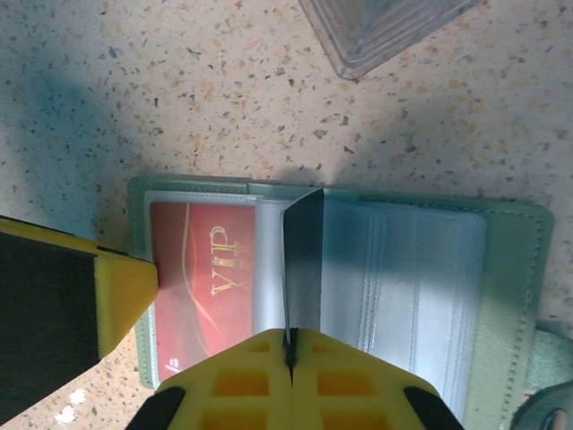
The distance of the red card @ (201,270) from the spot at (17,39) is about 14.1 centimetres.
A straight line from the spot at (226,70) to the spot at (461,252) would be 10.7 centimetres long.
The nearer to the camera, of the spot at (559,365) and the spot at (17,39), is the spot at (559,365).
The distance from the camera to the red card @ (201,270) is 14.6 centimetres.
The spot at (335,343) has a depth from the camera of 8.1 centimetres.
